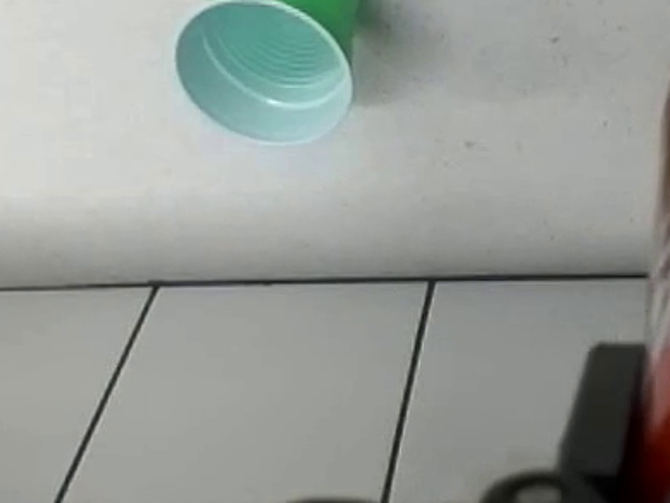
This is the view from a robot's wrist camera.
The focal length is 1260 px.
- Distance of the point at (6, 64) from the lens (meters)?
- Around 0.867 m.
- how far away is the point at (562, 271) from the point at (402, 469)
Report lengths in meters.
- Around 0.192 m.
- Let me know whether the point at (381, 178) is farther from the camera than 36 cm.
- Yes.
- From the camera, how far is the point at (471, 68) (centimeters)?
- Around 78.1 cm.
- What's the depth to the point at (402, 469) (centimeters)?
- Around 78.2 cm.
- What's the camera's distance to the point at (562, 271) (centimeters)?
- Around 87.6 cm.
